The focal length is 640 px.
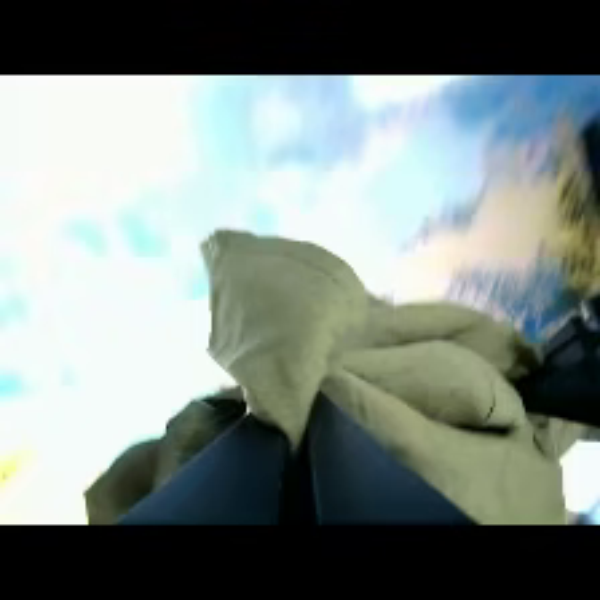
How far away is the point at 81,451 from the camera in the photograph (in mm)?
410

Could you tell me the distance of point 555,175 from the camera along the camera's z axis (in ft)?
2.200

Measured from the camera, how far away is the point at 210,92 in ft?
1.556

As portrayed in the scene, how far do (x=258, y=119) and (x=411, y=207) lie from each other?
0.525ft

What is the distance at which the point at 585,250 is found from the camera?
0.673 meters

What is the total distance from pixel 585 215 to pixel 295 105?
36.3cm

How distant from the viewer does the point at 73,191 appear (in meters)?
0.431

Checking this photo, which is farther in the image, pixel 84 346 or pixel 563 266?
pixel 563 266

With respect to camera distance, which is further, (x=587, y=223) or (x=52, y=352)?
(x=587, y=223)

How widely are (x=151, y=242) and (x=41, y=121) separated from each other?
0.107 m

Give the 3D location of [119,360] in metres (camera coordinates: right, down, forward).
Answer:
(-0.107, 0.033, 0.427)

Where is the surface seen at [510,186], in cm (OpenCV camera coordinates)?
(22.7, -12.2, 63.3)

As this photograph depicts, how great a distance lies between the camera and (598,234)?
685mm

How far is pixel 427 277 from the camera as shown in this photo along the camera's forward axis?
1.843ft

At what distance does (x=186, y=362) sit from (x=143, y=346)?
0.106 ft

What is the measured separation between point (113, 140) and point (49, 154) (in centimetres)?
4.5

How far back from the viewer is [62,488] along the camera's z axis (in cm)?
40.2

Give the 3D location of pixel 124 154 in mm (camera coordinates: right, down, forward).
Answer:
(-109, -109, 450)

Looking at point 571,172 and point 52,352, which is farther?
point 571,172

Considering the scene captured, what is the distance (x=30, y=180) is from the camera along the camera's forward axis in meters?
0.420

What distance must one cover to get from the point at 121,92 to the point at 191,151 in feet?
0.205
